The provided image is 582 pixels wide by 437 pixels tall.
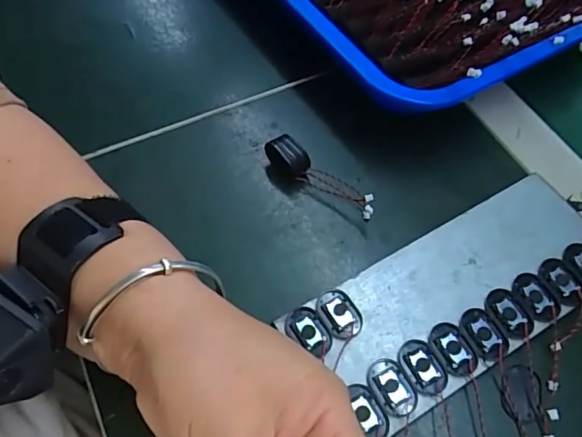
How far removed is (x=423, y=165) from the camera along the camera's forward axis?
33.0cm

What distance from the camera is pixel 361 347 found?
0.261 metres

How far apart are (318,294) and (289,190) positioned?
0.074 meters

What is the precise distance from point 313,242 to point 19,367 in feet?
0.553

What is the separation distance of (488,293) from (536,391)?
0.179 feet

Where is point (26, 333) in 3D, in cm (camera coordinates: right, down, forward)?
(-10.2, 4.5, 19.1)

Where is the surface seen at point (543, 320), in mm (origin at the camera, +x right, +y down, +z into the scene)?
(139, 56, 271)

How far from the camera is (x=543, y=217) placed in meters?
0.304

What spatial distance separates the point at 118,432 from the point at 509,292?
22.0cm

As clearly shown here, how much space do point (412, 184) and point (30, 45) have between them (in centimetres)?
33.3

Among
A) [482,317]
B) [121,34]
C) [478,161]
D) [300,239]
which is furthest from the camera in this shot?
[121,34]

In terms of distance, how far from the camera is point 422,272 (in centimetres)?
28.4

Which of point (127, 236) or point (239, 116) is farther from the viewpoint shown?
point (239, 116)

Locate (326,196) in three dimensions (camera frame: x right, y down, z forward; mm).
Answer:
(23, -14, 313)

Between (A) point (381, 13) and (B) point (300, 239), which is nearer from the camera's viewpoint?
(B) point (300, 239)

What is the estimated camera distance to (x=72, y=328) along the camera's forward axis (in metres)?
0.220

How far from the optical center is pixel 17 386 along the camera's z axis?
0.617 feet

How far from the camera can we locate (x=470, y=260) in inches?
11.35

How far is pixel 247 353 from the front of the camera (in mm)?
179

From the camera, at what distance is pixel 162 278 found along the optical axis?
0.204 metres

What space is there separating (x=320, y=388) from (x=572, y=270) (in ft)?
0.611

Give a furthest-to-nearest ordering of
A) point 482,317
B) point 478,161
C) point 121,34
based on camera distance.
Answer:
point 121,34
point 478,161
point 482,317

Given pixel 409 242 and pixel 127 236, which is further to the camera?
pixel 409 242
